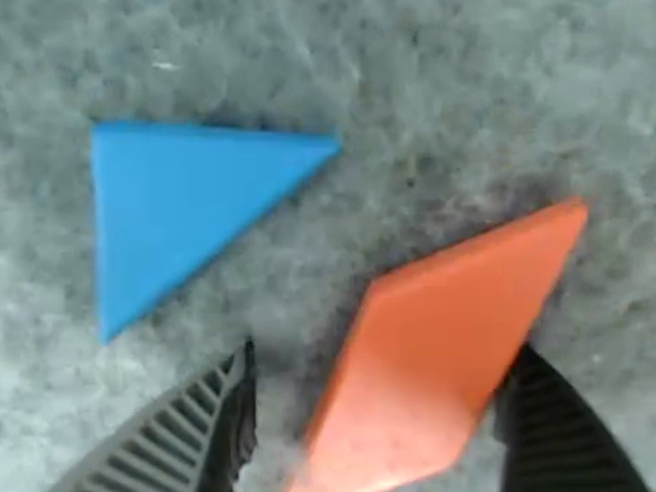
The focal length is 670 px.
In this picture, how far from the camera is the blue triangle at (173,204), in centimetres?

9 cm

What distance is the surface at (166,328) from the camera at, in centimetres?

11 cm

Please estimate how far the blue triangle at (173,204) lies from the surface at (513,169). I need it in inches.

2 in

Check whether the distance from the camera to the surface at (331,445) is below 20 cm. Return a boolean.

True

